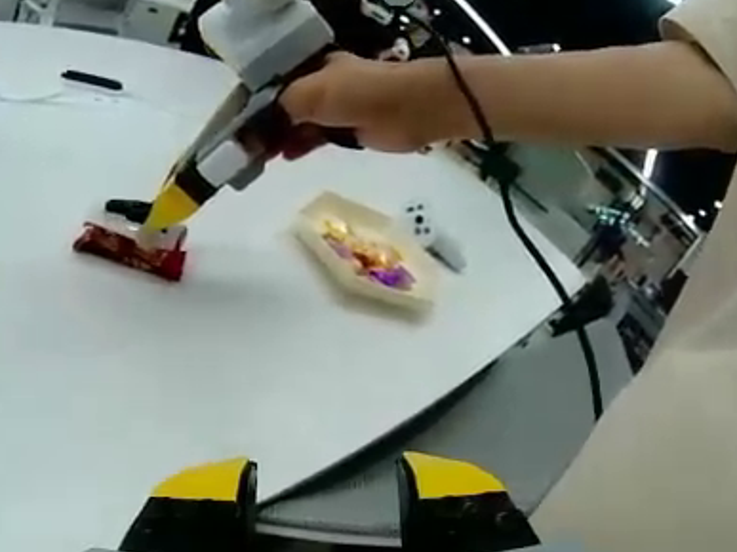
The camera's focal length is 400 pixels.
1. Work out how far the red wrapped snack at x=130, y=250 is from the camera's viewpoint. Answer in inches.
11.2in
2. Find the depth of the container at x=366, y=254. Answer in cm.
49.9cm
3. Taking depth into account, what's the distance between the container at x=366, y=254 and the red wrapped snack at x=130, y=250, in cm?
28.5cm
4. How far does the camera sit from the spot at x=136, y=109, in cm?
52.7cm
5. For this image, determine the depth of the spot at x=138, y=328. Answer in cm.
25.5cm
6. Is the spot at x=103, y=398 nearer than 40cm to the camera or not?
yes
